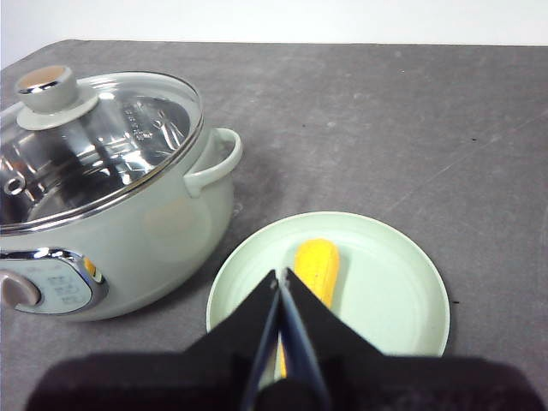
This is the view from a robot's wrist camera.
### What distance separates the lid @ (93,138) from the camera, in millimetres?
The camera is 433 millimetres from the lid @ (93,138).

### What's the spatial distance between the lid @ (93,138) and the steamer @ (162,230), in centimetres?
Around 18.9 centimetres, point to point.

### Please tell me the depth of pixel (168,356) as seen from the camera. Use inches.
It's about 2.3 inches away.

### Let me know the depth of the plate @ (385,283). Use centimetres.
Depth: 35.0 centimetres.

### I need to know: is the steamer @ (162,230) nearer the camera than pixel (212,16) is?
Yes

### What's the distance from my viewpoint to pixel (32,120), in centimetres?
32.0 centimetres or so.

